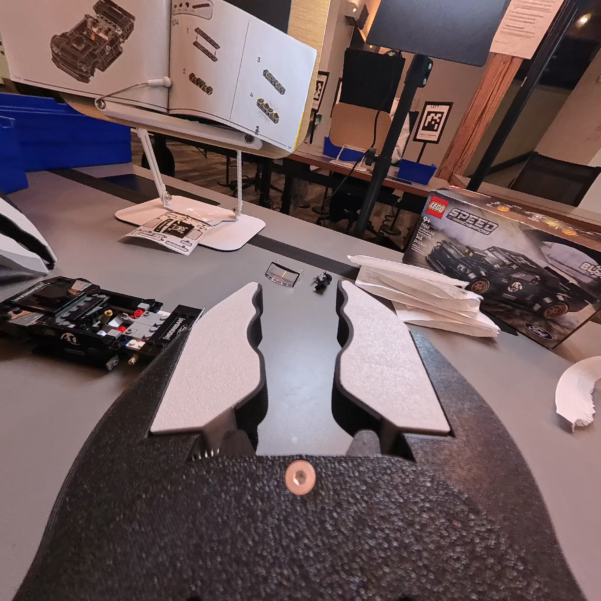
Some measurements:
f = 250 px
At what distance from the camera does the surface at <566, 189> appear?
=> 72.8 inches
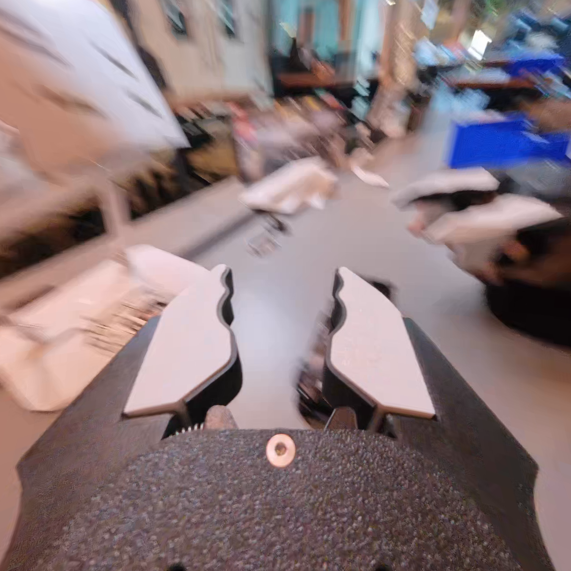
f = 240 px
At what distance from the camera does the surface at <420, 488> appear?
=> 1.7 inches
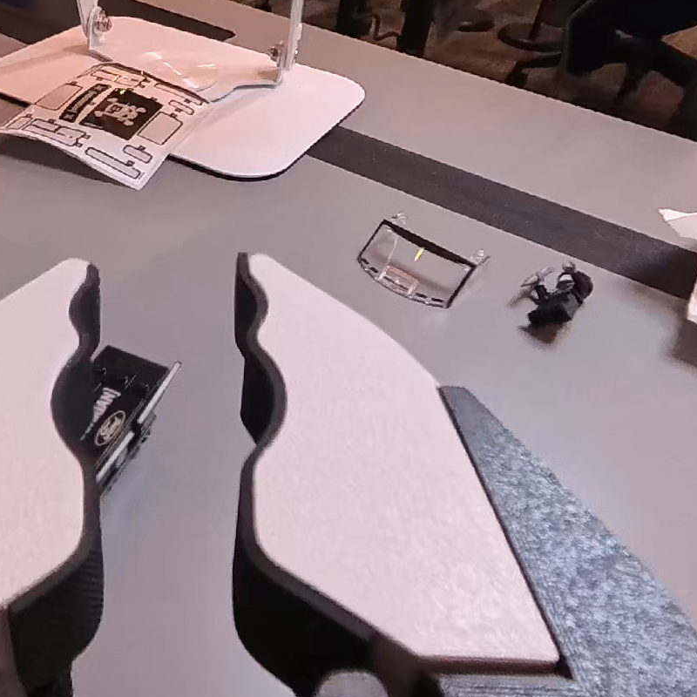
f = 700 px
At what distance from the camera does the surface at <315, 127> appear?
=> 16.9 inches
